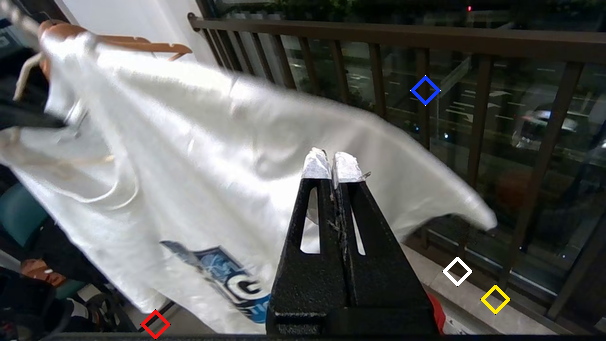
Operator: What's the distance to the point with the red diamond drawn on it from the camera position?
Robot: Maybe 132.3 cm.
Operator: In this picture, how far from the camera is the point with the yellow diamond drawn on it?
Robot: I'd estimate 90.1 cm.
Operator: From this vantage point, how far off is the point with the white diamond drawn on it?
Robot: That's 98.4 cm.
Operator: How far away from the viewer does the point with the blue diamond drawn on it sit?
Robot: Around 69.8 cm.
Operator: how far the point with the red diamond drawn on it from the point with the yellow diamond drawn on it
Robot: It's about 133.2 cm.
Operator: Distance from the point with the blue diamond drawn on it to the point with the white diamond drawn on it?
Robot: About 62.6 cm, straight-line.
